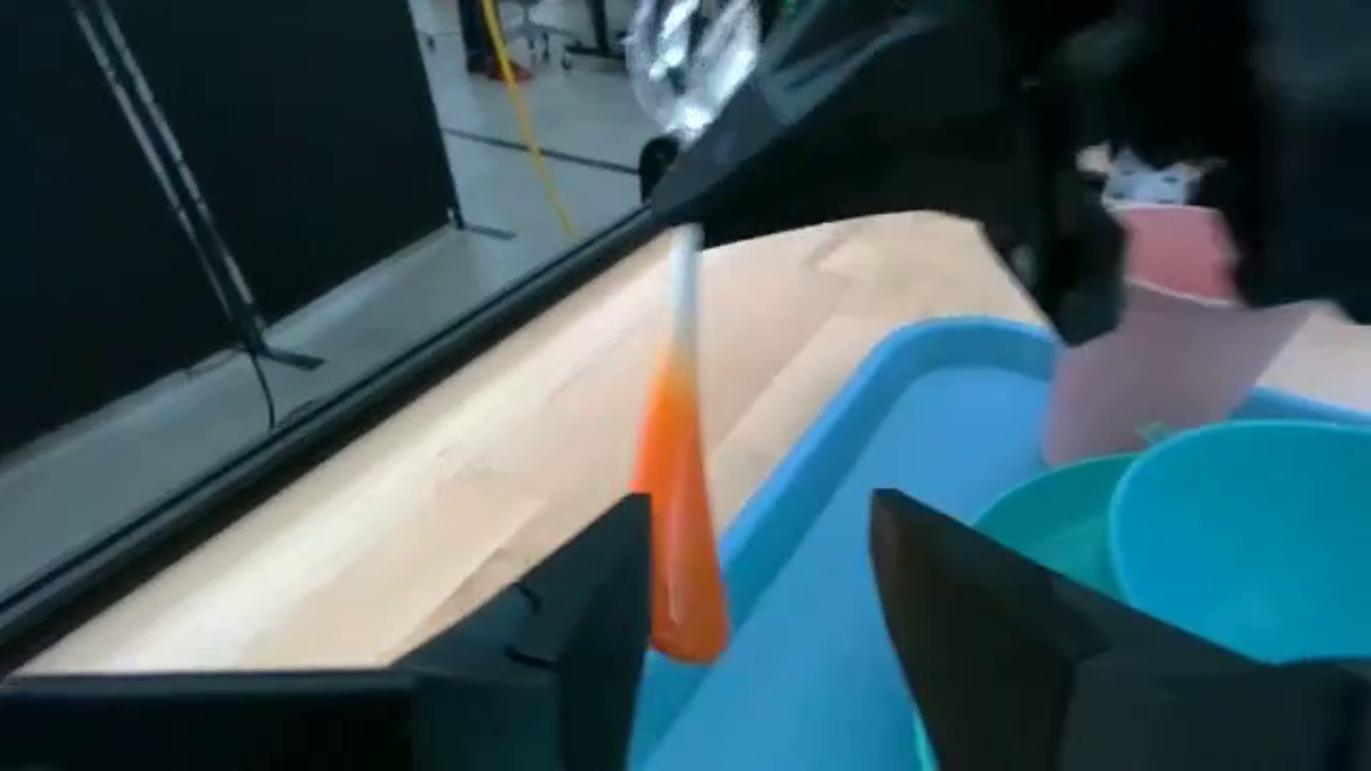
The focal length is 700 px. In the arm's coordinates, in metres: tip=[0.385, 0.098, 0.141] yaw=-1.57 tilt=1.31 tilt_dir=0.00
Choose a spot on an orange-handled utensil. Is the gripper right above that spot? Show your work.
Orange-handled utensil: pixel (684, 504)
Where the gripper would land: below the image
Error right in the image ≈ -0.011 m
Error up in the image ≈ 0.013 m
Image right, in the arm's axes = (cos(yaw), sin(yaw)) = (cos(-1.57), sin(-1.57)) = (0.001, -1.000)
Image up, in the arm's axes = (-sin(yaw), cos(yaw)) = (1.000, 0.001)
Move = error right × image right + error up × image up = -0.011 × (0.001, -1.000) + 0.013 × (1.000, 0.001) = (0.013, 0.011) m
Goal = tip + move = (0.385, 0.098) + (0.013, 0.011) = (0.398, 0.109) m
Length of the move = √(0.013² + 0.011²) = 0.017 m
Lined up (within 0.02 m)? 0.017 < 0.02, so yes
